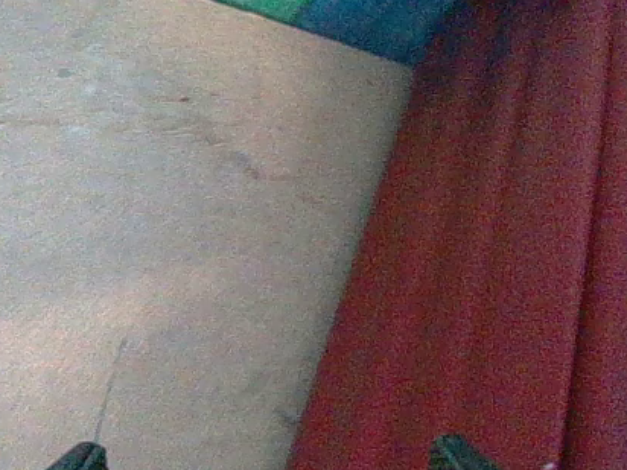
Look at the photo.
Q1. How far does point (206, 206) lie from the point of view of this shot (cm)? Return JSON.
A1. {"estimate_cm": 21.0}

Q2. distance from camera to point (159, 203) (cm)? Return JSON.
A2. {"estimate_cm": 19.9}

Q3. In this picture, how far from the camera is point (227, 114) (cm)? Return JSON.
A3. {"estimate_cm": 22.9}

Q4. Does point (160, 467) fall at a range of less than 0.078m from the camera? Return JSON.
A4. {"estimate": false}

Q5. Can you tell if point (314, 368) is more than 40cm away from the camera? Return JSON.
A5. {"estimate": false}

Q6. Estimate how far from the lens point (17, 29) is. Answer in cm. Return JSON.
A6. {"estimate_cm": 18.6}

